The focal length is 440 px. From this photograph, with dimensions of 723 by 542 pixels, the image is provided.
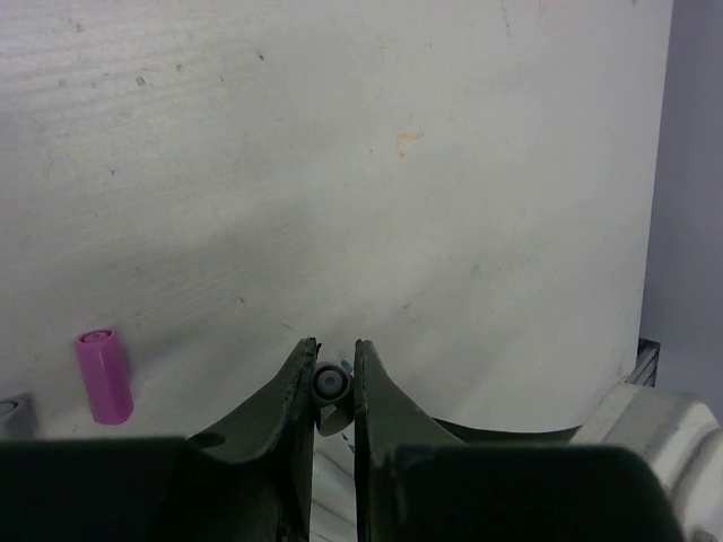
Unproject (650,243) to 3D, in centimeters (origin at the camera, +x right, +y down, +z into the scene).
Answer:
(33.9, -3.8, 52.6)

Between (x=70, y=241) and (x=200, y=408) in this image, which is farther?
(x=200, y=408)

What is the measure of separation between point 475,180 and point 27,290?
0.714 ft

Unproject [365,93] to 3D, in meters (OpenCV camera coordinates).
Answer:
(-0.001, -0.080, 0.194)

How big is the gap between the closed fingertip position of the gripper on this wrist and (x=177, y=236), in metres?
0.071

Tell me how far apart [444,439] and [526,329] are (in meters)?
0.293

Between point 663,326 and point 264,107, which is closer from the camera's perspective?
point 264,107

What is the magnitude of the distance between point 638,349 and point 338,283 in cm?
54.8

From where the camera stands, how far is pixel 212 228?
0.163 meters

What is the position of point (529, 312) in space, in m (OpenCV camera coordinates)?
(0.124, 0.029, 0.339)

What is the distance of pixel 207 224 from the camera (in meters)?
0.161

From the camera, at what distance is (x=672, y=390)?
59.2 cm

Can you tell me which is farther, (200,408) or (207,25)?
(200,408)

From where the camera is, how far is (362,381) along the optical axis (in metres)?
0.106

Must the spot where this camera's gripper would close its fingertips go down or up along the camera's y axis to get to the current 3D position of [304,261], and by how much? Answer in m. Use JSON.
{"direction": "up", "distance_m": 0.030}

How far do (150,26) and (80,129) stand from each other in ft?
0.128

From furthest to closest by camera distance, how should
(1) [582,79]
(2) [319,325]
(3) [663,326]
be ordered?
(3) [663,326] > (1) [582,79] > (2) [319,325]

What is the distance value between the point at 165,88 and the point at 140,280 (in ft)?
0.211

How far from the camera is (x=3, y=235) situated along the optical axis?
0.406 ft

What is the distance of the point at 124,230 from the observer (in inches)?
5.67

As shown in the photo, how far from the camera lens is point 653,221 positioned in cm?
51.2

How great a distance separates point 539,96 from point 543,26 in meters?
0.041

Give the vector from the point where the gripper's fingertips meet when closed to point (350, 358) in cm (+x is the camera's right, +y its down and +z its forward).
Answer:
(-0.1, 1.8, 7.6)

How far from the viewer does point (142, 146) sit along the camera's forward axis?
0.466 ft

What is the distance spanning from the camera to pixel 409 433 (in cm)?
7.6

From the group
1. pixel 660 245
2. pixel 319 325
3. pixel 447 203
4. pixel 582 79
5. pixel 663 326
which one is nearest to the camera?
pixel 319 325

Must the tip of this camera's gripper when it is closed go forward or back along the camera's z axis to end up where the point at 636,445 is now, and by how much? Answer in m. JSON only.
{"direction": "back", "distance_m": 0.041}
